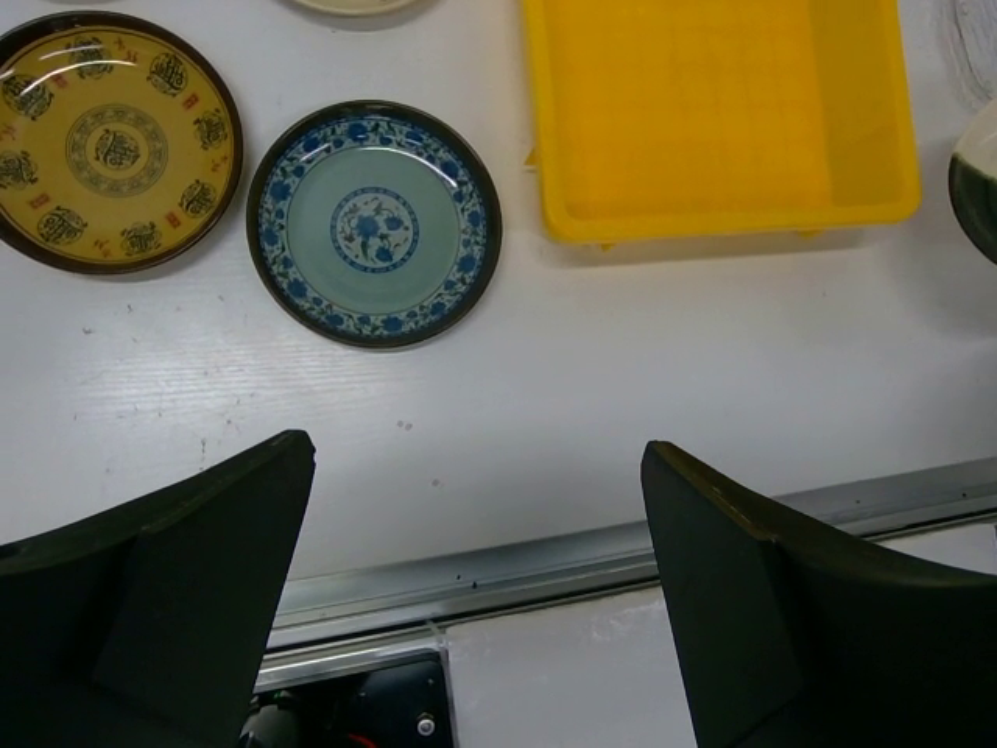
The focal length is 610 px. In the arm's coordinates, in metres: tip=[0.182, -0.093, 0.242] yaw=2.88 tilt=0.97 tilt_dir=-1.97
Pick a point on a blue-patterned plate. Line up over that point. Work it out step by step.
Blue-patterned plate: pixel (376, 217)
Spot straight below the gripper: (415, 432)
Offset right in the image ≈ -0.027 m
Offset up in the image ≈ 0.132 m
Image right, in the arm's axes = (cos(yaw), sin(yaw)) = (cos(2.88), sin(2.88)) = (-0.966, 0.259)
Image up, in the arm's axes = (-sin(yaw), cos(yaw)) = (-0.259, -0.966)
Move = offset right × image right + offset up × image up = -0.027 × (-0.966, 0.259) + 0.132 × (-0.259, -0.966) = (-0.008, -0.135) m
Goal = tip + move = (0.182, -0.093) + (-0.008, -0.135) = (0.174, -0.228) m
Length of the move = √((-0.008)² + (-0.135)²) = 0.135 m
Lined up to begin with (within 0.02 m)? 0.135 ≥ 0.02, so no
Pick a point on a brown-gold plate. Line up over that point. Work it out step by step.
Brown-gold plate: pixel (122, 128)
Spot straight below the gripper: (415, 432)
Offset right in the image ≈ -0.175 m
Offset up in the image ≈ 0.177 m
Image right, in the arm's axes = (cos(yaw), sin(yaw)) = (cos(2.88), sin(2.88)) = (-0.966, 0.259)
Image up, in the arm's axes = (-sin(yaw), cos(yaw)) = (-0.259, -0.966)
Move = offset right × image right + offset up × image up = -0.175 × (-0.966, 0.259) + 0.177 × (-0.259, -0.966) = (0.123, -0.216) m
Goal = tip + move = (0.182, -0.093) + (0.123, -0.216) = (0.305, -0.309) m
Length of the move = √(0.123² + (-0.216)²) = 0.249 m
Lined up to begin with (within 0.02 m)? 0.249 ≥ 0.02, so no
